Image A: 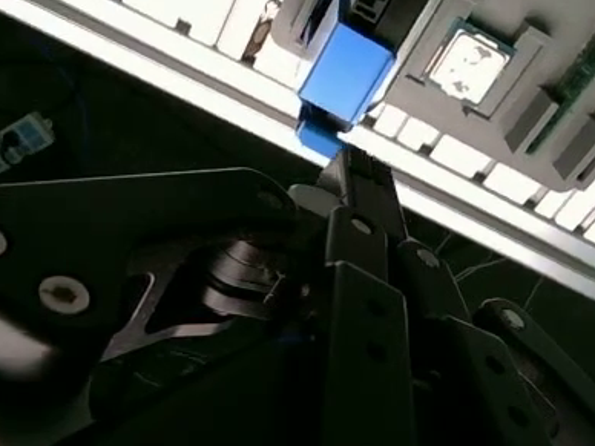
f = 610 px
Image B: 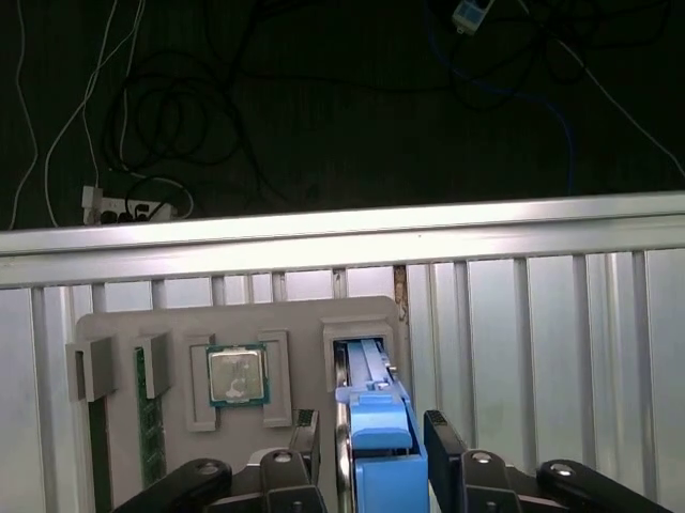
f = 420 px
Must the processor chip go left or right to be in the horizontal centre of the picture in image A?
Left.
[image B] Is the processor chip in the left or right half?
Left.
